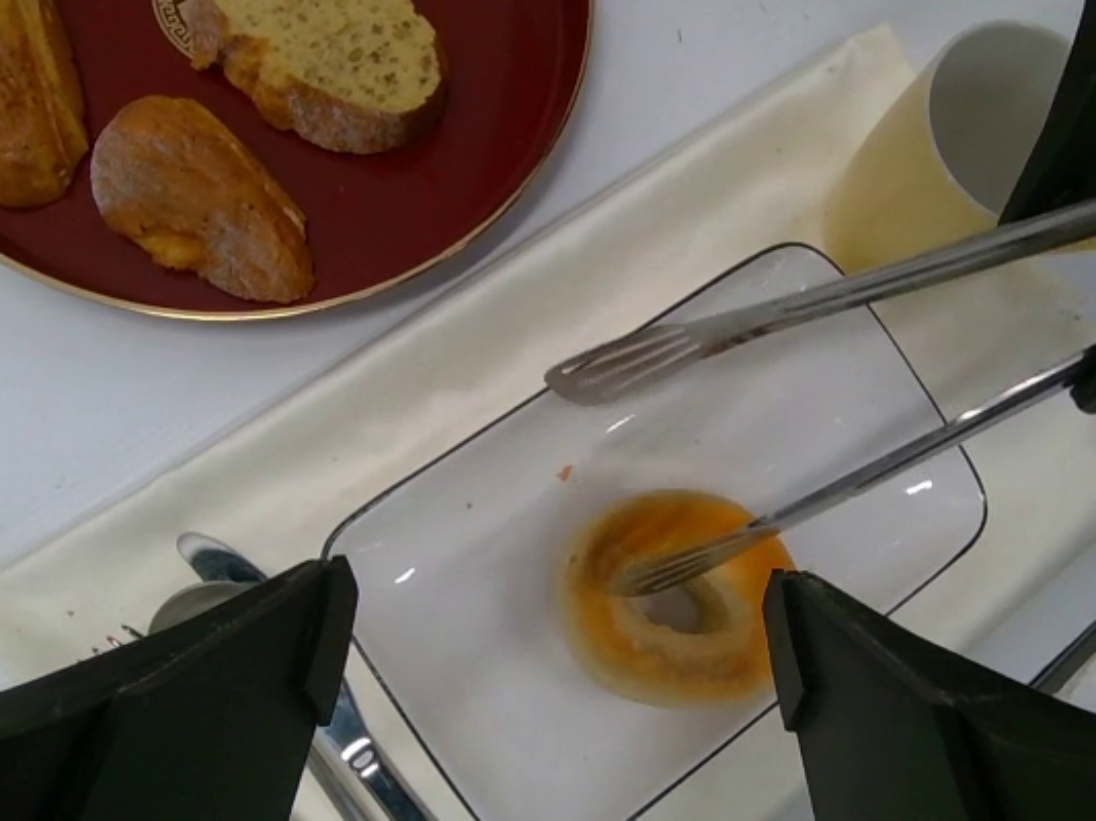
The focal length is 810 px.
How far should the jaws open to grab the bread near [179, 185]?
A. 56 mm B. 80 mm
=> A
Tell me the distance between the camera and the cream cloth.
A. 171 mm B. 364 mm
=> B
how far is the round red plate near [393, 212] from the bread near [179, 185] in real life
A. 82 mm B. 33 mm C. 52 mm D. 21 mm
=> A
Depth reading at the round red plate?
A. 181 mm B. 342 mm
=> B
